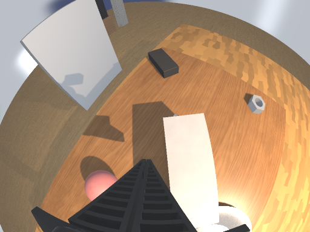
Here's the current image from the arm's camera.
**Question:** How far away does the ball at column 98, row 183 sit from the point where this was shot?
A: 147mm B: 281mm
**Answer:** A

**Question:** Please tell me the depth of point column 179, row 51 as seen from the camera.
A: 334mm B: 507mm
**Answer:** A

**Question:** The block at column 192, row 168 is how far from the camera?
A: 183mm B: 267mm C: 126mm
**Answer:** C

**Question:** depth of point column 123, row 119
A: 253mm B: 125mm
**Answer:** A

**Question:** What's the distance to point column 281, row 154 from the camera position?
A: 173mm B: 117mm
**Answer:** A

**Question:** What depth does the camera see the nut at column 254, row 105 at?
A: 59mm B: 217mm C: 113mm
**Answer:** B

**Question:** Camera-to-point column 56, row 126 range?
A: 2545mm B: 9698mm C: 1304mm D: 4968mm
**Answer:** C

